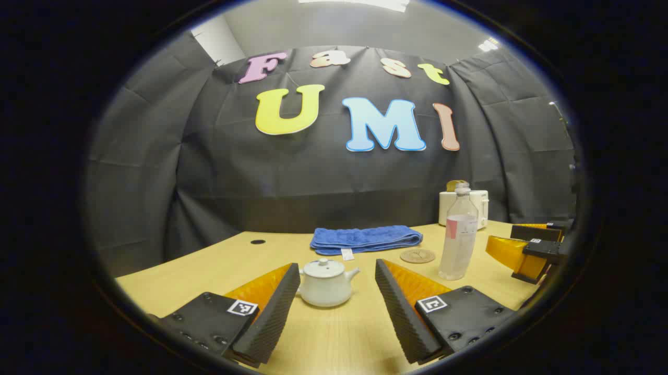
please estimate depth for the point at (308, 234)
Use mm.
Its depth is about 703 millimeters.
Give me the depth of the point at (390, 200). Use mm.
Maybe 712 millimeters.
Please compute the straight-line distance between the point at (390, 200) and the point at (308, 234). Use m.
It's about 0.402 meters.
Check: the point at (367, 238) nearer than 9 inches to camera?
nope
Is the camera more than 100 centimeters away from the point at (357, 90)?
nope
